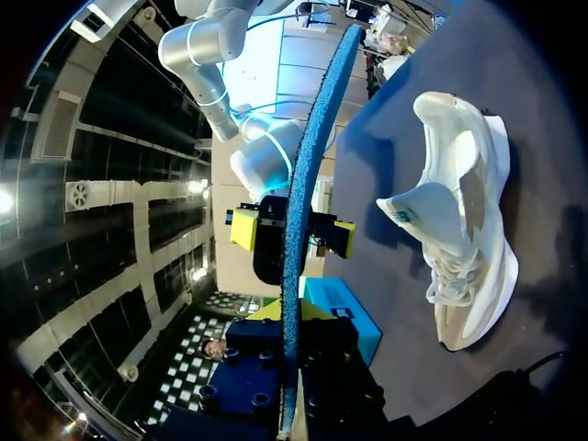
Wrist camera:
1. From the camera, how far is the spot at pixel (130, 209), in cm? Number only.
348.7
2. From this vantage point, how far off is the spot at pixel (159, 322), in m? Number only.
4.428
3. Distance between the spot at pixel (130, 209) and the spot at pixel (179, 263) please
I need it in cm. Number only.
271.4
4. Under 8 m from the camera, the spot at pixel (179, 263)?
yep
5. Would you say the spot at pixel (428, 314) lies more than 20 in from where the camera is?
nope
